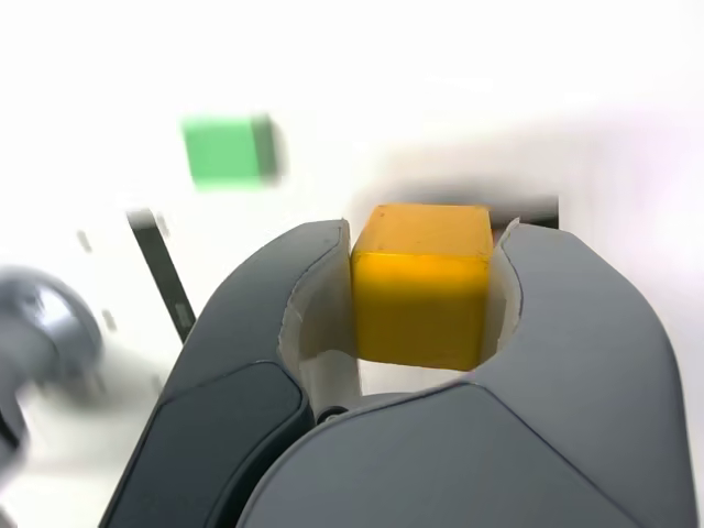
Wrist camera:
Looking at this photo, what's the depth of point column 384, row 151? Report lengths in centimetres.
26.8 centimetres

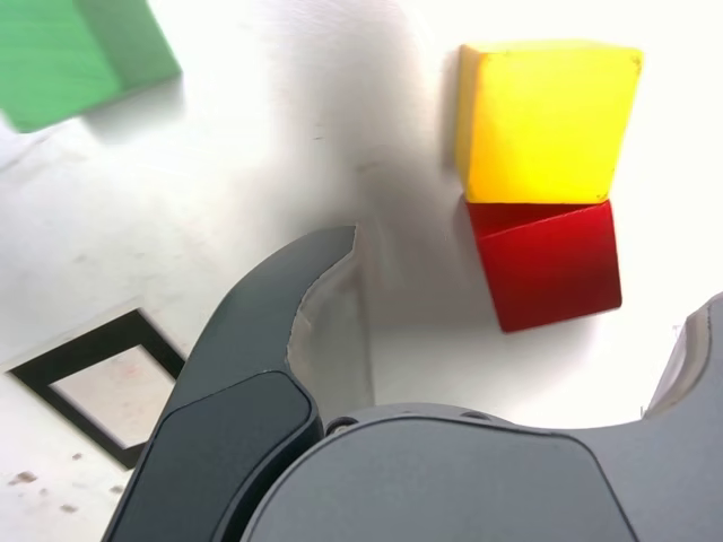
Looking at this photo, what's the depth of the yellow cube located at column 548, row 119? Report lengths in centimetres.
11.6 centimetres

